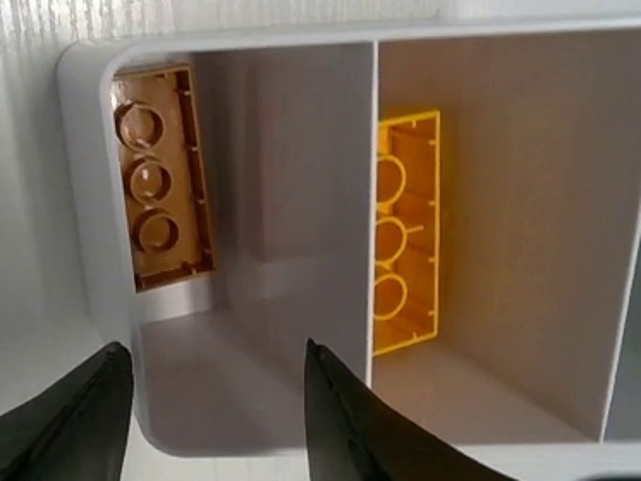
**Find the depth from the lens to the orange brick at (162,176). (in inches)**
about 7.8 inches

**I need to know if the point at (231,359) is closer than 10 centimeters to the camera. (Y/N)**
N

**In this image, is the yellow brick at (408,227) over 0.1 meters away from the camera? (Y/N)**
Y

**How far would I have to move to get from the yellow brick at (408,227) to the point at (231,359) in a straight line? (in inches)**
about 2.5 inches

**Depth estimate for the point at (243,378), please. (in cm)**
about 18.5 centimeters

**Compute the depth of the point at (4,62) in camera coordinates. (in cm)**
about 17.9 centimeters

